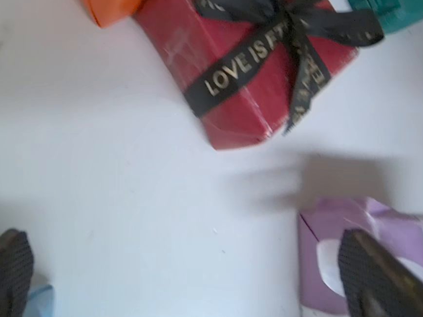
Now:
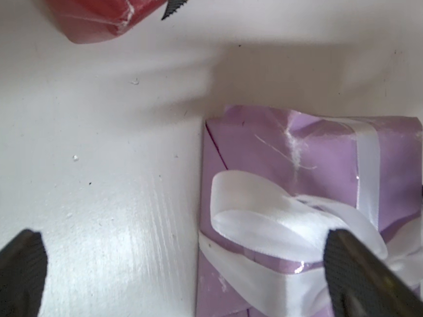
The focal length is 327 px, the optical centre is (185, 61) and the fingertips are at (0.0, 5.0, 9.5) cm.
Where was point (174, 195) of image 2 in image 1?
[279, 272]
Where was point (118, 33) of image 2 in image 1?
[258, 143]
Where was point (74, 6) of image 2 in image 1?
[235, 128]
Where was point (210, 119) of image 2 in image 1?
[303, 211]
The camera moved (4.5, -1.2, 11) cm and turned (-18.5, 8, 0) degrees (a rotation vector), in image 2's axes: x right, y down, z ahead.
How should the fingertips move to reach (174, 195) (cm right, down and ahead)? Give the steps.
Match in image 1: (279, 272)
Lens distortion: small, but non-square pixels can throw off triangulation
Estimated depth: about 21.1 cm
Right of the camera: about -0.8 cm
Down from the camera: about 8.1 cm
From the fingertips = (right, down, depth) - fingertips = (-0.8, 8.1, 21.1) - (0.0, 5.0, 9.5) = (-0.8, 3.1, 11.6) cm
If I closed now, would that point be between the fingertips? no
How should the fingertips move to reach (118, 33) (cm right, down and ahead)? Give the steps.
Match in image 1: (258, 143)
Lens distortion: small
With the camera's turn undone = (258, 143) rotated by (18.5, -8, 0) degrees = (210, 35)
Shift in x = 210 - 118 = 92 px
Pixels from centre = 210 - 185 = 25 px
Depth = (focal length * move right - pixels from centre * move ahead) / shift = (327 * 4.5 - 25 * 11) / 92 = (1471.5 - 275) / 92 = 1196.5 / 92 = 13.0 cm
Right of the camera = (x - centre x) * depth / focal length = (118 - 185) * 13.0 / 327 = -2.7 cm
Down from the camera = (y - centre y) * depth / focal length = (33 - 61) * 13.0 / 327 = -1.1 cm
From the fingertips = (right, down, depth) - fingertips = (-2.7, -1.1, 13.0) - (0.0, 5.0, 9.5) = (-2.7, -6.1, 3.5) cm
If I closed now, would that point be between the fingertips? no
